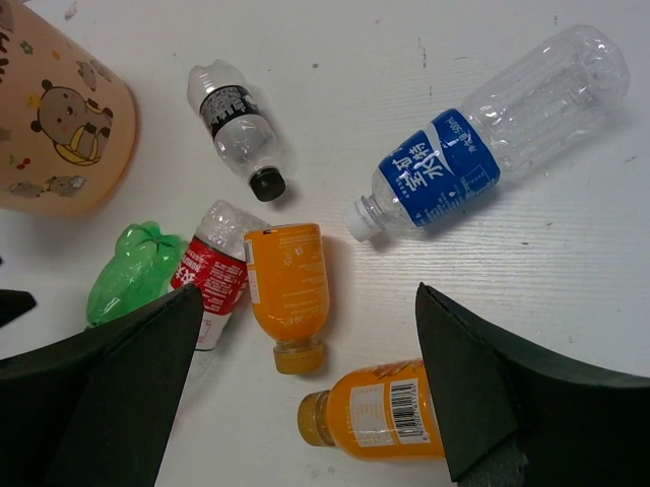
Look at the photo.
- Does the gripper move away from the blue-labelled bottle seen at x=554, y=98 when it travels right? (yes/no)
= no
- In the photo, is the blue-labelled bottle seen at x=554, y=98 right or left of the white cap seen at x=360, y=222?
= right
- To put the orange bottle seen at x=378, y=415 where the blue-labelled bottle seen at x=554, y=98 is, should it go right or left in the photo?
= right
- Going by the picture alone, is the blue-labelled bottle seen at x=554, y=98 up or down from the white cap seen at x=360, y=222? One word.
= up
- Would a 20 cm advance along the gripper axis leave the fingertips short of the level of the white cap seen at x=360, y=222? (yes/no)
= no
